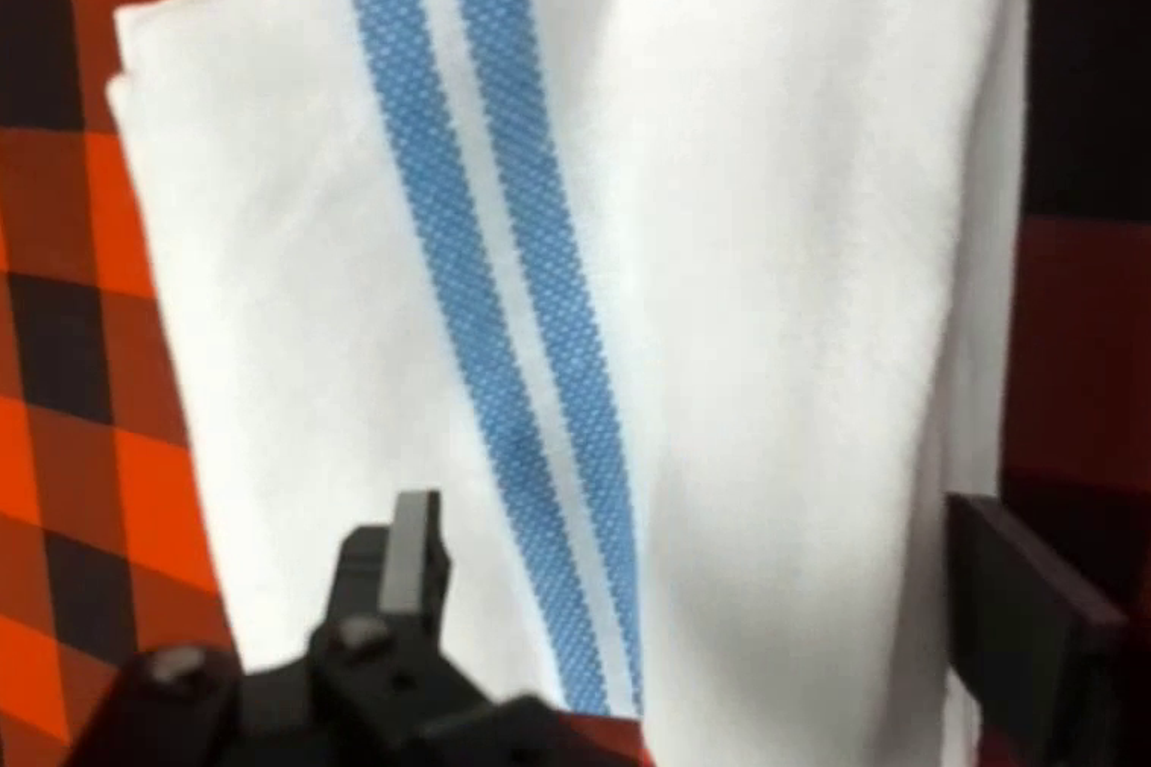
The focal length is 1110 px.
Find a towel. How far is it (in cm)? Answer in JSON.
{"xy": [626, 316], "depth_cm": 18.2}
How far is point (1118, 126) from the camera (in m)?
0.158
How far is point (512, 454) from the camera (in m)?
0.202
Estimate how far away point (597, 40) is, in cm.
16.6
